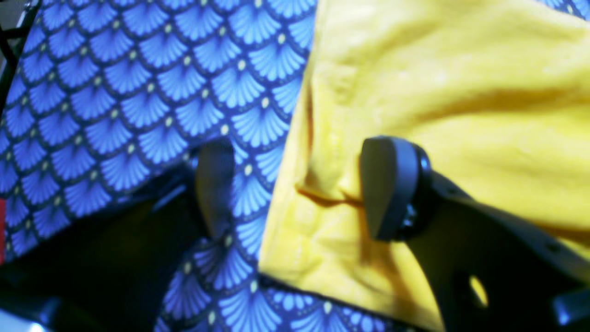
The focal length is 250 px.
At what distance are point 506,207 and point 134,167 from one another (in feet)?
0.651

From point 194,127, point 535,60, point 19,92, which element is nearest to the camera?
point 535,60

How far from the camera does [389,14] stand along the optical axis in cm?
11.3

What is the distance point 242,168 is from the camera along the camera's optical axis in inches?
5.61

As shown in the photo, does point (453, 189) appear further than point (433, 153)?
No

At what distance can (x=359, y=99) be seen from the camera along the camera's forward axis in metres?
0.121

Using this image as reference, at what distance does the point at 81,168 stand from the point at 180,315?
111 millimetres

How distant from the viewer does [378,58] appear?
0.384 ft

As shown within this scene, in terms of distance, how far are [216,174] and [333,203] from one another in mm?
62

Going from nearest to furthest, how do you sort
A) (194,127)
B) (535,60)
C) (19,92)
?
1. (535,60)
2. (194,127)
3. (19,92)

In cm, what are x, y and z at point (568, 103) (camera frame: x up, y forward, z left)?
(2.8, 10.7, -11.7)

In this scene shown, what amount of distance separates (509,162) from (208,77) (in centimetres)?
16.4

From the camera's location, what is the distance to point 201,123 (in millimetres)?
149

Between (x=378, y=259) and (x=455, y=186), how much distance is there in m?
0.058

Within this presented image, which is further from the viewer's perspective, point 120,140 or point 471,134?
point 120,140

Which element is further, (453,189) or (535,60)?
(535,60)

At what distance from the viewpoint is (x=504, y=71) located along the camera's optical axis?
110mm

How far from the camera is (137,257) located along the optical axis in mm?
63

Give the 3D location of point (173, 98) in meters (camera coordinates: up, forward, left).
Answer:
(0.043, 0.154, 0.078)

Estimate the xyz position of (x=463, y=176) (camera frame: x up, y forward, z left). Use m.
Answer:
(-0.004, 0.117, -0.077)

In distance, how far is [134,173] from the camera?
0.494ft

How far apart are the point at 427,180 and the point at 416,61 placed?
0.068 meters

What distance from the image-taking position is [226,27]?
15.5cm
